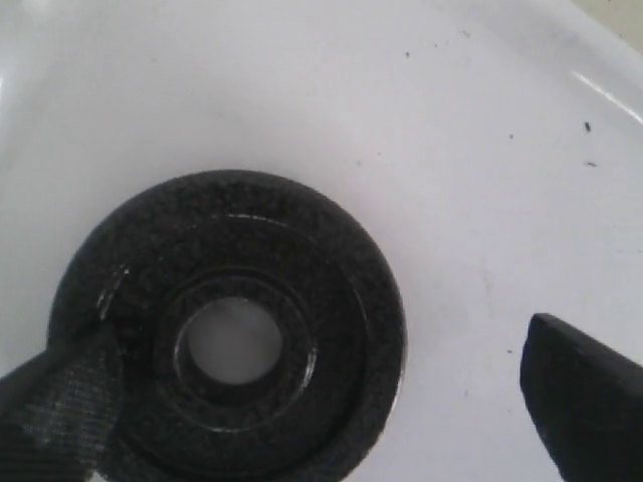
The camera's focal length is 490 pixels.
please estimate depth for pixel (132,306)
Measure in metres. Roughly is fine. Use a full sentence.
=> The estimated depth of pixel (132,306) from the camera is 0.12 m.
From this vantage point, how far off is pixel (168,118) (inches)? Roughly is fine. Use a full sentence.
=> The range from the camera to pixel (168,118) is 5 in.
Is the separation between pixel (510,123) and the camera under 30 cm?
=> Yes
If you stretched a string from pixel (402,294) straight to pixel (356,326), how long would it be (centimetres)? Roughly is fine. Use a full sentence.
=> The 3D distance between pixel (402,294) and pixel (356,326) comes to 2 cm.
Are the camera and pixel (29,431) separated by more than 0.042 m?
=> Yes
